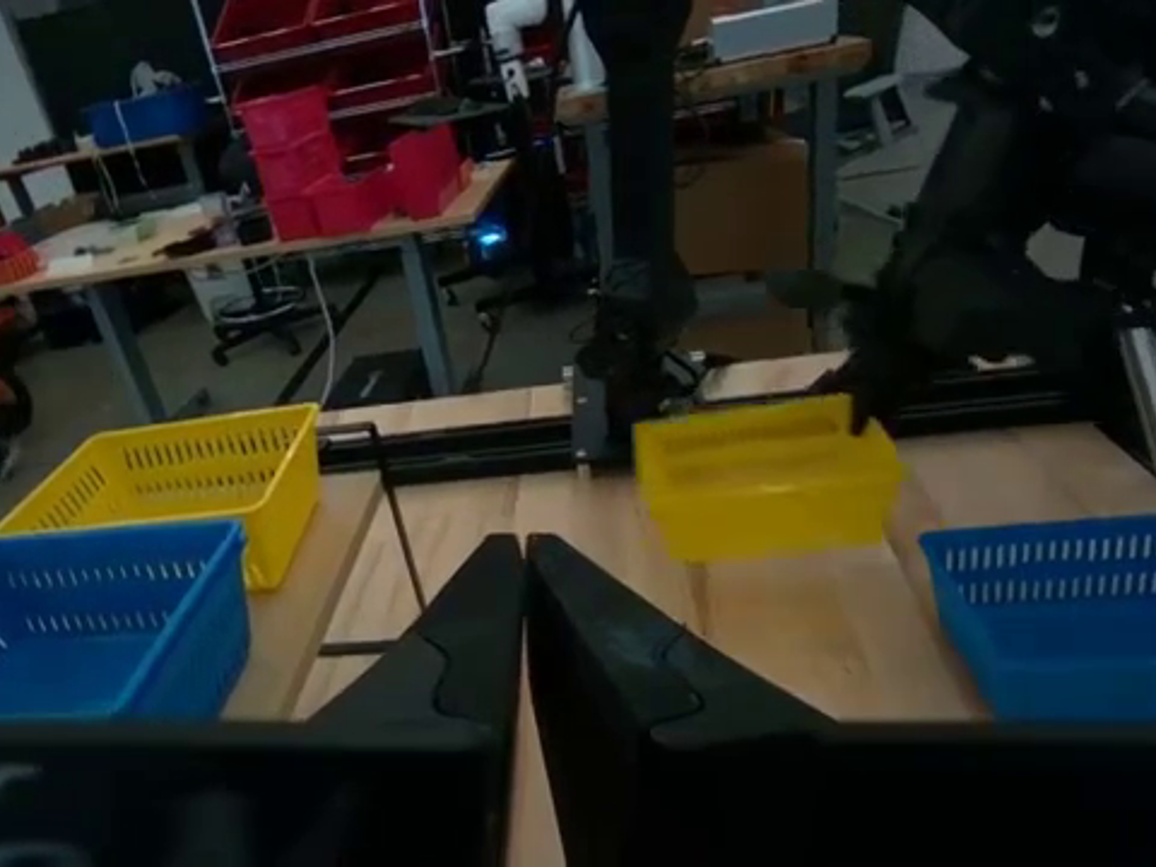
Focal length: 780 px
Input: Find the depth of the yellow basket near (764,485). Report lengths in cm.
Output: 56.9 centimetres or so.
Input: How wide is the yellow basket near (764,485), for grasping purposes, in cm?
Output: About 10.6 centimetres.
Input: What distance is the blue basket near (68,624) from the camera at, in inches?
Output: About 14.5 inches.
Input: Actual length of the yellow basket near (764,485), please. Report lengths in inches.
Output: Probably 6.6 inches.
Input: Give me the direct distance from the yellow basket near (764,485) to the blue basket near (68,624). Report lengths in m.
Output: ~0.458 metres
